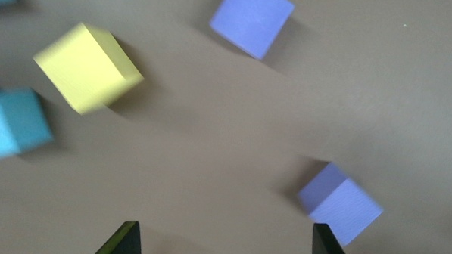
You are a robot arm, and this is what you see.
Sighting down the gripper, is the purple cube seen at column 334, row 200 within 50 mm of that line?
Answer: no
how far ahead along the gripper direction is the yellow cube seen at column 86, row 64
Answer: about 126 mm
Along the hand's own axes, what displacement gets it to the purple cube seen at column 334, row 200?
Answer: right 104 mm; down 26 mm; forward 140 mm
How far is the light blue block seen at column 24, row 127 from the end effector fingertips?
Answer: about 287 mm
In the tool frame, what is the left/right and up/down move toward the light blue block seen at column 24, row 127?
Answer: left 233 mm; up 50 mm
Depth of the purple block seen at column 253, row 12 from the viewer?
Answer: about 278 mm
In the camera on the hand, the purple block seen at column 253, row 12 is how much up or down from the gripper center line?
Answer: up 162 mm
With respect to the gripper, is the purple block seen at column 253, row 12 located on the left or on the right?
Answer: right
